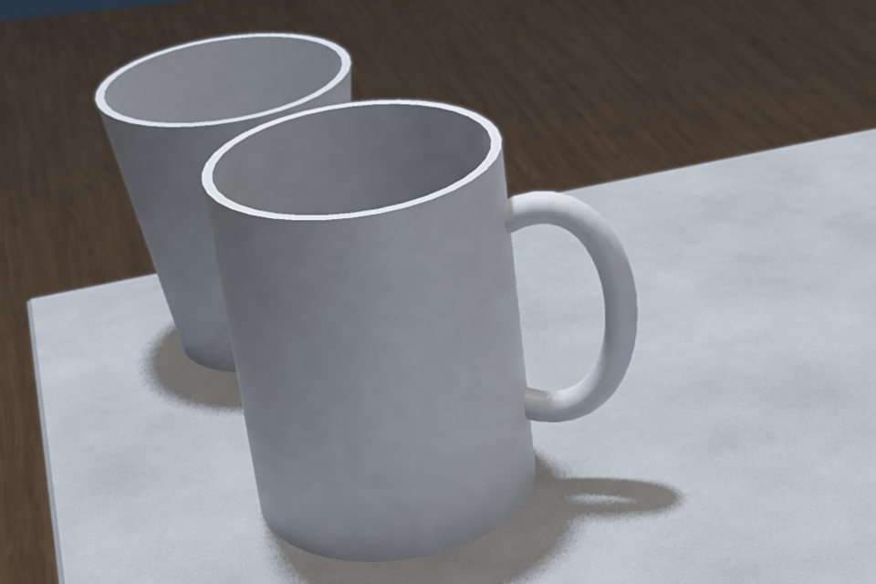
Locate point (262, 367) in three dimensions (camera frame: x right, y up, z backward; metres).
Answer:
(-0.052, -0.022, -0.576)

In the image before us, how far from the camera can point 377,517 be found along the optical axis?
58.4 cm

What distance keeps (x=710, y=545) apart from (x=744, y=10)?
2860 mm

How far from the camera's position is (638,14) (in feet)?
11.13

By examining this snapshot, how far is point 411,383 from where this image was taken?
1.854 ft

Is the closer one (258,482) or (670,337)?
(258,482)

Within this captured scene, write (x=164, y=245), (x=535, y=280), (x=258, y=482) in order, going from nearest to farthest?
(x=258, y=482) → (x=164, y=245) → (x=535, y=280)

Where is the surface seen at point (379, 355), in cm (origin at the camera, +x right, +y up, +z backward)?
(-1.7, -1.8, -55.9)

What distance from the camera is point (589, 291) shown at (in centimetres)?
73.8

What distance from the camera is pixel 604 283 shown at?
0.58 meters

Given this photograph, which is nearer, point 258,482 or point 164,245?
point 258,482

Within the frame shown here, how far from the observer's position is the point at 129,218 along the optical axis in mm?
2833

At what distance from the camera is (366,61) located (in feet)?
10.92

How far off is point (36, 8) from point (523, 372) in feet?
10.85

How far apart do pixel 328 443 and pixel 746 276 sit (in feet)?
0.73

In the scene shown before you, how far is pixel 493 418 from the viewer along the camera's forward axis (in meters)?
0.59

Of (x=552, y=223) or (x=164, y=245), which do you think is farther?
(x=164, y=245)

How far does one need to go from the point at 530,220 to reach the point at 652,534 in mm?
102

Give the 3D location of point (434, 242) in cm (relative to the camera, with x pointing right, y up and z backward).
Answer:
(-0.1, 1.4, -55.0)

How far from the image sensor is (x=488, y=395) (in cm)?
58.2

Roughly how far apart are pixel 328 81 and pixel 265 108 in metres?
0.04

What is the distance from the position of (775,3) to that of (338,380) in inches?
114.74

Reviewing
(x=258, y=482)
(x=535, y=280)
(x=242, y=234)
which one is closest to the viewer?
(x=242, y=234)
